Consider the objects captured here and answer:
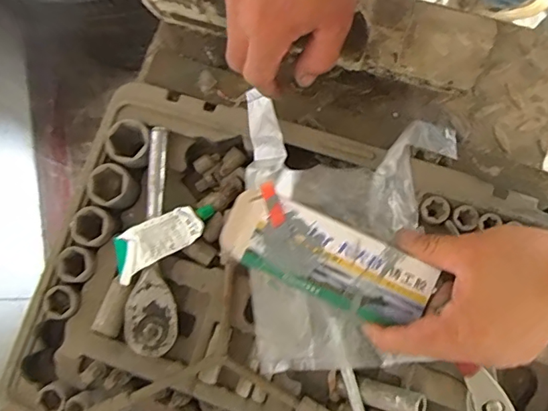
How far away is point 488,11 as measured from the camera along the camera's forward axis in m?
1.19

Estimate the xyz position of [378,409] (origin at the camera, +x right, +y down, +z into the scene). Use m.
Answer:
(0.089, 0.174, 0.430)

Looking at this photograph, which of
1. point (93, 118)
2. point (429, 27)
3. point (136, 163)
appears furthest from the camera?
point (93, 118)

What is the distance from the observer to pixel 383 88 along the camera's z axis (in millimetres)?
492

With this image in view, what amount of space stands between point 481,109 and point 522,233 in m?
0.19

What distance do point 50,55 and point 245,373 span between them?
3.720ft

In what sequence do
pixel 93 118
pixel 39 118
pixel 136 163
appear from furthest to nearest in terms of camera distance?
1. pixel 93 118
2. pixel 39 118
3. pixel 136 163

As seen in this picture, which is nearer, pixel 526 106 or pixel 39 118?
pixel 526 106

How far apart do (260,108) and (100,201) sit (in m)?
0.17

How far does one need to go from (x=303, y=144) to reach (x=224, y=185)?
0.08m

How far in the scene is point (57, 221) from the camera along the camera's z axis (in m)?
1.17

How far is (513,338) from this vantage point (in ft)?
1.10

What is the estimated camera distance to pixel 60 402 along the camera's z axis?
1.448 feet

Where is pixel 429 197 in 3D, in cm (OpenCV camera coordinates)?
(13.5, -0.7, 43.8)

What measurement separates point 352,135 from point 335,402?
25.0 centimetres

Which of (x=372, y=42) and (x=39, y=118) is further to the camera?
(x=39, y=118)

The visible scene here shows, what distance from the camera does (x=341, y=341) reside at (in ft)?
1.37

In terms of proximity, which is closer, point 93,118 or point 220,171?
point 220,171

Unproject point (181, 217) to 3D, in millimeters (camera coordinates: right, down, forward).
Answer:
(-84, 11, 461)

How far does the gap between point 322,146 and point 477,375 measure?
0.23m

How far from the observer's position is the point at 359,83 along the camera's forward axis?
0.49 metres

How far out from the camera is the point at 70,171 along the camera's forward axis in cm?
131.2

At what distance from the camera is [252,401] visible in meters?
0.43
